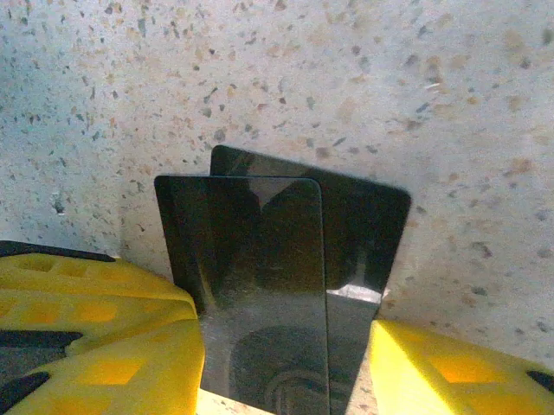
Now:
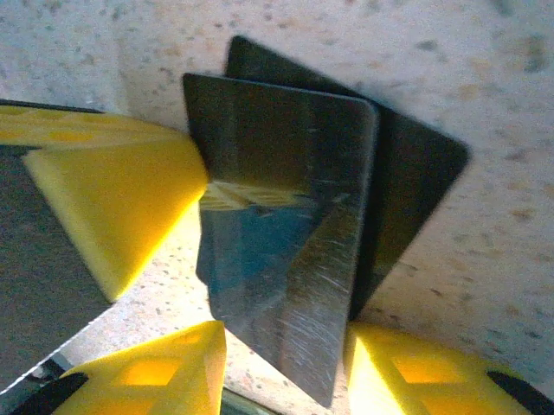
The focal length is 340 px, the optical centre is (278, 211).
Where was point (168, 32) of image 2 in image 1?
[141, 157]
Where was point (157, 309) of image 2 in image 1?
hidden
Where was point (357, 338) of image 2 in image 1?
on the gripper
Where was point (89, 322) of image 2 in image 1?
moved
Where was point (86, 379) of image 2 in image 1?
on the gripper
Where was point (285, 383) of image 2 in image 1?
out of view
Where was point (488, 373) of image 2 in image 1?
on the gripper
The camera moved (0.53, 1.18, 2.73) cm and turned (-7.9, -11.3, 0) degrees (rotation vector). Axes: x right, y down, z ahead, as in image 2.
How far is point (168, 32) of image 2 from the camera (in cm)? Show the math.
Same point in image 1: (141, 157)
Lens distortion: small
With the camera's turn undone = (141, 157) rotated by (7.9, 11.3, 0) degrees = (211, 112)
Shift in y = 112 - 32 = 80 px
Pixels from centre = 112 - 211 = -99 px
Depth = (focal length · move down - pixels from centre · move ahead) / shift = (340 · 1.18 - (-99) · 2.73) / 80 = (401.2 - (-270.27)) / 80 = 671.47 / 80 = 8.4 cm
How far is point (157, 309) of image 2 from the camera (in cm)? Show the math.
Same point in image 1: hidden, so can't triangulate
Depth by eye ≈ 16.4 cm
